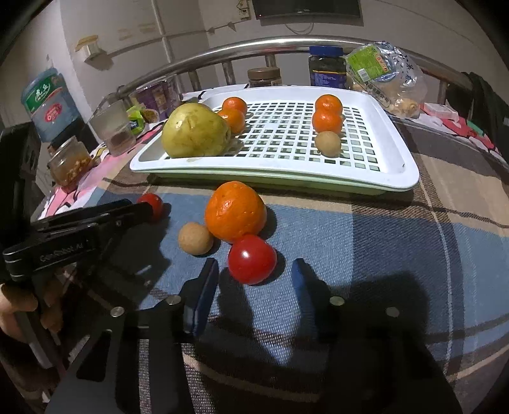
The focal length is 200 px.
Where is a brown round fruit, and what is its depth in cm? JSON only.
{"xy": [195, 239], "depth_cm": 13.7}
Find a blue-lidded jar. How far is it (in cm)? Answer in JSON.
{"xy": [327, 68], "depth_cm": 25.3}
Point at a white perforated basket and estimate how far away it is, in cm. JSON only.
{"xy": [276, 150], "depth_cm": 20.8}
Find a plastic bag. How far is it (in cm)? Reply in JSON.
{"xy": [384, 71], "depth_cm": 22.5}
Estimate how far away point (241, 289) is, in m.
0.12
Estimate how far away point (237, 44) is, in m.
0.42
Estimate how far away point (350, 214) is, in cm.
14.7
